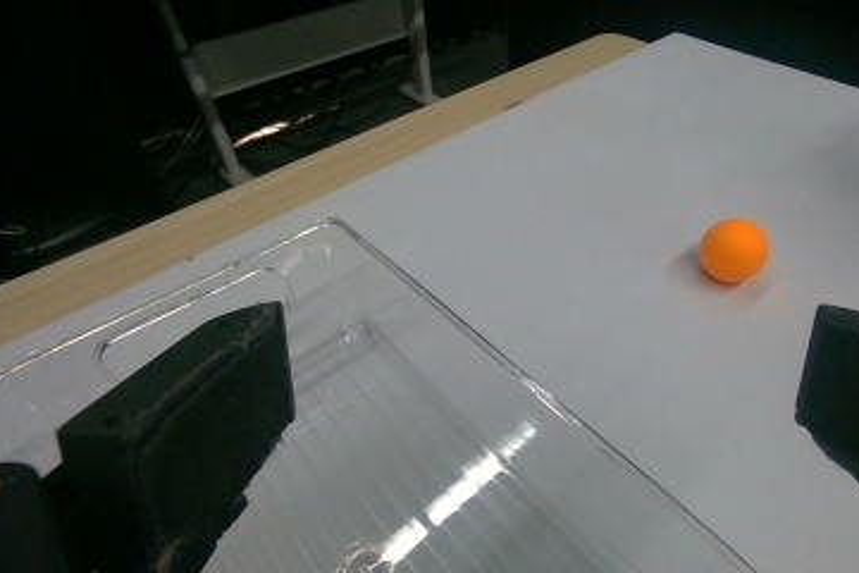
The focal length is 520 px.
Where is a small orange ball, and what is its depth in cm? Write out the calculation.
Pixel: (736, 244)
Edge pixels: (733, 218), (733, 282)
Size in the image = 282 - 218 = 64 px
Physical size ≈ 3.9 cm
Depth = focal length × physical size / size in the image = 520 × 3.9 / 64 = 31.7 cm
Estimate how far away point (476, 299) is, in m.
0.321
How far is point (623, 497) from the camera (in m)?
0.234
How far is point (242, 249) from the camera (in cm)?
35.4
